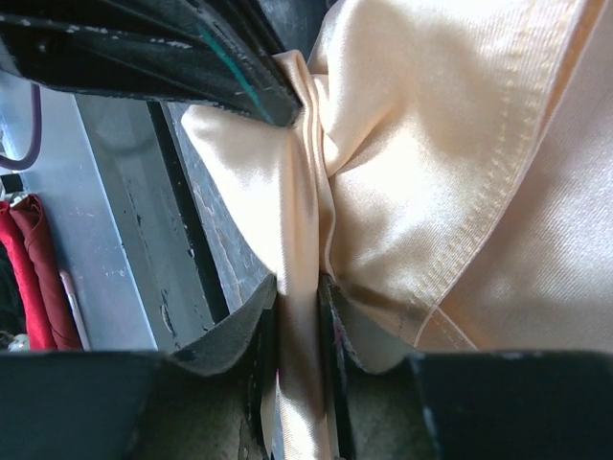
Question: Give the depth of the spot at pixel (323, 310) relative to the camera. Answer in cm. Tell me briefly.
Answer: 10.7 centimetres or so.

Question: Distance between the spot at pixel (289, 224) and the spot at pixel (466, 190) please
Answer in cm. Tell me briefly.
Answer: Approximately 5.2 centimetres.

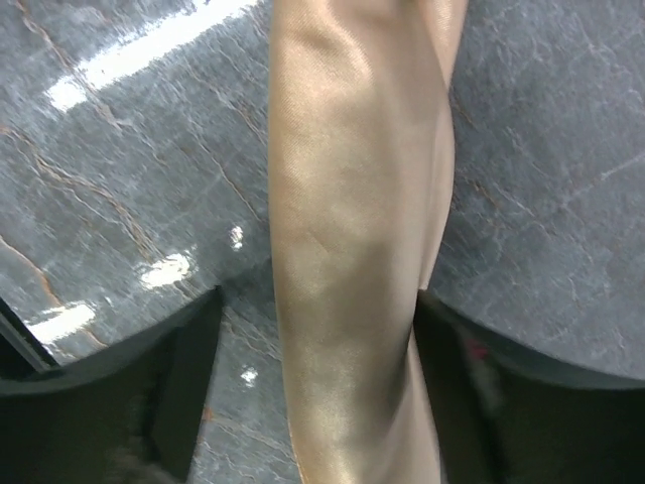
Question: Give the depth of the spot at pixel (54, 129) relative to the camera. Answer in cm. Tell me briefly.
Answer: 12.9 centimetres or so.

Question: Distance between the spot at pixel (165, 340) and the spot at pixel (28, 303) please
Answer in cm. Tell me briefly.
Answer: Approximately 9.1 centimetres.

